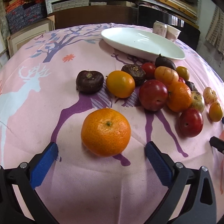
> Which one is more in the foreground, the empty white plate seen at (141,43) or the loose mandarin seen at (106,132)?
the loose mandarin
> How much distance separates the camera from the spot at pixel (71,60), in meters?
about 0.204 meters
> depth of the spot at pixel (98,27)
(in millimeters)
about 386 millimeters
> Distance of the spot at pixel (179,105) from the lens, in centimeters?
about 12.4 centimeters
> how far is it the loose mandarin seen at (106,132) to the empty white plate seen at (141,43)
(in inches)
about 12.8 inches
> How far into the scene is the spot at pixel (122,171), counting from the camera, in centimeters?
about 9.9 centimeters
